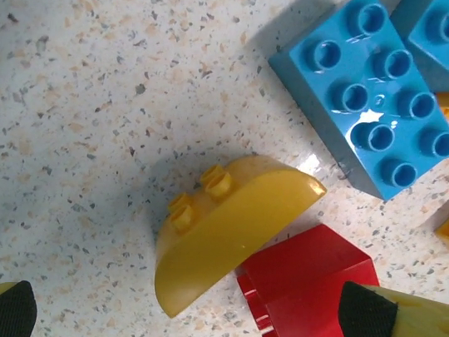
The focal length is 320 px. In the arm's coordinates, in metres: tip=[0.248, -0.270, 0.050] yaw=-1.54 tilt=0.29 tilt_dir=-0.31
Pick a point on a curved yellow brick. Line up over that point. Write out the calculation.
Curved yellow brick: at (214, 227)
Going straight down, the gripper lands at: (184, 286)
Error right in the image ≈ 0.010 m
Error up in the image ≈ 0.019 m
Image right, in the arm's axes = (cos(yaw), sin(yaw)) = (cos(-1.54), sin(-1.54)) = (0.031, -1.000)
Image up, in the arm's axes = (-sin(yaw), cos(yaw)) = (1.000, 0.031)
Move = error right · image right + error up · image up = 0.010 · (0.031, -1.000) + 0.019 · (1.000, 0.031) = (0.019, -0.009) m
Target = tip + move = (0.248, -0.270) + (0.019, -0.009) = (0.267, -0.279) m
Distance to move = √(0.019² + (-0.009)²) = 0.021 m
Lined up before moving (within 0.02 m)? 0.021 ≥ 0.02, so no
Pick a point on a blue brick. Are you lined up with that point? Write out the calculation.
Blue brick: at (350, 73)
Going straight down, the gripper lands at: (184, 286)
Error right in the image ≈ 0.054 m
Error up in the image ≈ 0.064 m
Image right, in the arm's axes = (cos(yaw), sin(yaw)) = (cos(-1.54), sin(-1.54)) = (0.031, -1.000)
Image up, in the arm's axes = (-sin(yaw), cos(yaw)) = (1.000, 0.031)
Move = error right · image right + error up · image up = 0.054 · (0.031, -1.000) + 0.064 · (1.000, 0.031) = (0.066, -0.052) m
Target = tip + move = (0.248, -0.270) + (0.066, -0.052) = (0.314, -0.322) m
Distance to move = √(0.066² + (-0.052)²) = 0.084 m
Lined up (within 0.02 m)? 0.084 ≥ 0.02, so no
